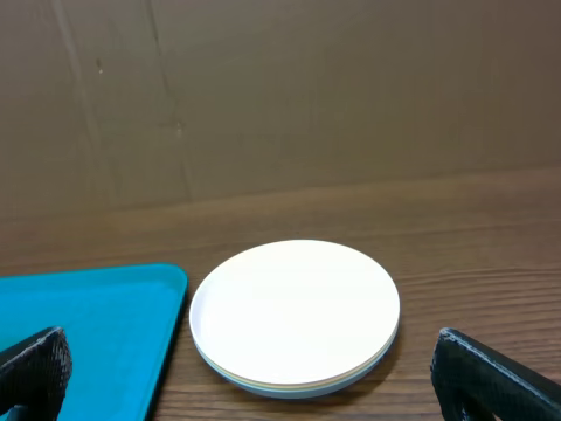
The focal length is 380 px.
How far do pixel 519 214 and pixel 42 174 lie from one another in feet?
2.35

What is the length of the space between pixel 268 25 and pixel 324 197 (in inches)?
10.22

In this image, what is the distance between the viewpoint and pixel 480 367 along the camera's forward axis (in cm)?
7.9

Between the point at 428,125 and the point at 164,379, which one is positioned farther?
the point at 428,125

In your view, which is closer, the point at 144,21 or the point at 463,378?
the point at 463,378

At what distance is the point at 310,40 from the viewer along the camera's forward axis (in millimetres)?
535

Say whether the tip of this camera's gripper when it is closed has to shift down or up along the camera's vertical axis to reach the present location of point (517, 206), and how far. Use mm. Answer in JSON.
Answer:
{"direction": "up", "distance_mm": 40}

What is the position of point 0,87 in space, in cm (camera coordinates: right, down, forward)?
(-44.4, -19.6, 56.1)

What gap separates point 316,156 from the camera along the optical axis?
1.988 ft

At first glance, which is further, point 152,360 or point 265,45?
point 265,45

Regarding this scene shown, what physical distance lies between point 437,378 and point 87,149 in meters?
0.64

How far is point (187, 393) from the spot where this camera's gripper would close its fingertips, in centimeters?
23.8

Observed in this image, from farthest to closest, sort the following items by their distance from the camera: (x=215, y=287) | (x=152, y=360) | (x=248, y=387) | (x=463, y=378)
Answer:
(x=215, y=287)
(x=152, y=360)
(x=248, y=387)
(x=463, y=378)

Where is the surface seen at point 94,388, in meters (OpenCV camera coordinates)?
(-0.155, 0.148, 0.302)

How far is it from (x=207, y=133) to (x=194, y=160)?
0.05 metres

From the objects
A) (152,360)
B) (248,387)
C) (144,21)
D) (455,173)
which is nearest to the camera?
(248,387)

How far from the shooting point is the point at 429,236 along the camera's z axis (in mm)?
460

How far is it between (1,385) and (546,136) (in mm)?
701

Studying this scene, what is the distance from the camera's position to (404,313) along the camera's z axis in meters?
0.35

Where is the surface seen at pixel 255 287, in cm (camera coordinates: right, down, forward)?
(-2.6, 7.8, 38.5)

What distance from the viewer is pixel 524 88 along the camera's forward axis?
562mm

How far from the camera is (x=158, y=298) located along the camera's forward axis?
1.312 feet

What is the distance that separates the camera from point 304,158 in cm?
60.7

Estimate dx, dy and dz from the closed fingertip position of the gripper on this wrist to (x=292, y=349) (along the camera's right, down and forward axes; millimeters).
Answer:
(18, 80, 221)

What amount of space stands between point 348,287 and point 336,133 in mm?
291

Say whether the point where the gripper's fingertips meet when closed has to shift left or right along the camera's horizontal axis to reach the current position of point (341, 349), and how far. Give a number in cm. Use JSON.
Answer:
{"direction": "right", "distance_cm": 5.7}

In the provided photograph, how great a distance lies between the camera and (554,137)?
591mm
